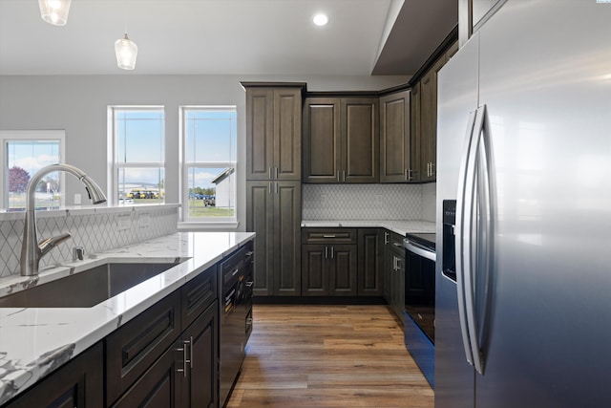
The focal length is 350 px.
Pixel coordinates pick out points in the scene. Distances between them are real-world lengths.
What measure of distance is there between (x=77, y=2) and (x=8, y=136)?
90.2 inches

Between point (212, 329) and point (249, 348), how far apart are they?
1.25m

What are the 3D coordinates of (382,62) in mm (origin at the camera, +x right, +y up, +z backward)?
(915, 1682, -4129)

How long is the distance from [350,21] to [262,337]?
11.0 feet

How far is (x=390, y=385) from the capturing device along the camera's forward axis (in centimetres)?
227

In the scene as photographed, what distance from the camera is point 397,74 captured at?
14.7ft

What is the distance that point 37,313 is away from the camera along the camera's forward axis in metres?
0.87

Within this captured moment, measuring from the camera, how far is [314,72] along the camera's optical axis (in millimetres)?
4500

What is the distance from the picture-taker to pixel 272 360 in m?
2.61

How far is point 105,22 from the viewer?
3879 millimetres

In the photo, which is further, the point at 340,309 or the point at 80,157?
the point at 80,157

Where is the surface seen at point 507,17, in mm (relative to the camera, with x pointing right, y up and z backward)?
(593, 547, -1019)

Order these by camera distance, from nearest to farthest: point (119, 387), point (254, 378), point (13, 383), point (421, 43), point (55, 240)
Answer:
point (13, 383) < point (119, 387) < point (55, 240) < point (254, 378) < point (421, 43)

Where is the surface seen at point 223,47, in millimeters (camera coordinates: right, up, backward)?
(-982, 1883, -4172)

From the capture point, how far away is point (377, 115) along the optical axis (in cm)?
420

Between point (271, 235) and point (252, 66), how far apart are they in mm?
2190

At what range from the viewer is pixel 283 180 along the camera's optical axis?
3.99 m

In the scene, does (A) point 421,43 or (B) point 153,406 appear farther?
(A) point 421,43

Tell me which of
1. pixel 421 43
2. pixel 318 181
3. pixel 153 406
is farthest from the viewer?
pixel 318 181

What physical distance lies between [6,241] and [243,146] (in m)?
3.49

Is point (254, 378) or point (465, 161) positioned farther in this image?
point (254, 378)

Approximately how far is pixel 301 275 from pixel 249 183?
47.7 inches

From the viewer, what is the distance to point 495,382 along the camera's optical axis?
1056 mm
